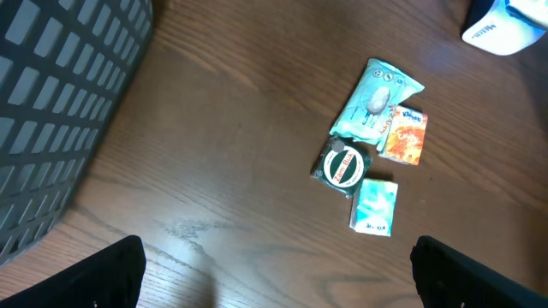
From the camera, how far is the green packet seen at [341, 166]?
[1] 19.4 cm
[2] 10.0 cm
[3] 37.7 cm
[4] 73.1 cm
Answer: 3
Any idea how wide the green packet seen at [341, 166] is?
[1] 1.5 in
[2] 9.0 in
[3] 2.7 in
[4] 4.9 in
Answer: 3
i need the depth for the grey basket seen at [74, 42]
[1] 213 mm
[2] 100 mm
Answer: 1
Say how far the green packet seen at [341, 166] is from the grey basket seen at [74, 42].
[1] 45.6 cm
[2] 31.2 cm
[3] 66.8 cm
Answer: 2
